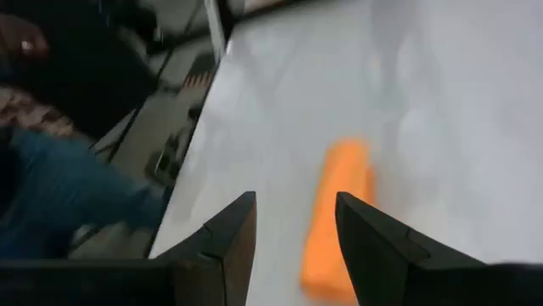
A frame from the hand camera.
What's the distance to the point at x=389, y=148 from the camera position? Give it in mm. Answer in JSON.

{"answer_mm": 326}

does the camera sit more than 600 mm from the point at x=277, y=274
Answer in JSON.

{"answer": false}

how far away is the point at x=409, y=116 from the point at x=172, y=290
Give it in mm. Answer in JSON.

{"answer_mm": 360}

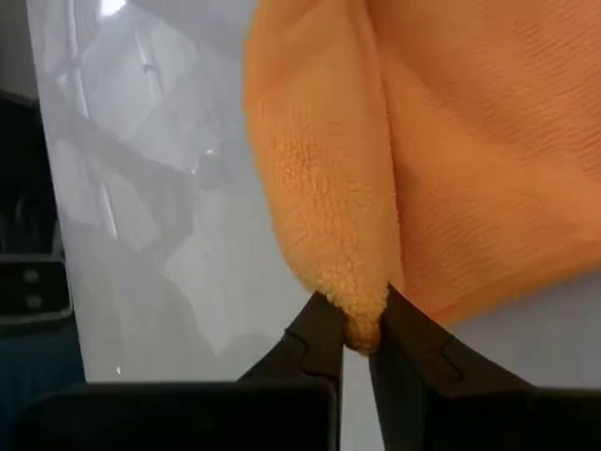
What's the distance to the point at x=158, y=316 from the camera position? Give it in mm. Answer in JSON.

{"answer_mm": 229}

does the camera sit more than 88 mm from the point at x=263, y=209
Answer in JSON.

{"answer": true}

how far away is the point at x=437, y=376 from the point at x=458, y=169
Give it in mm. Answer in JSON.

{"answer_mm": 78}

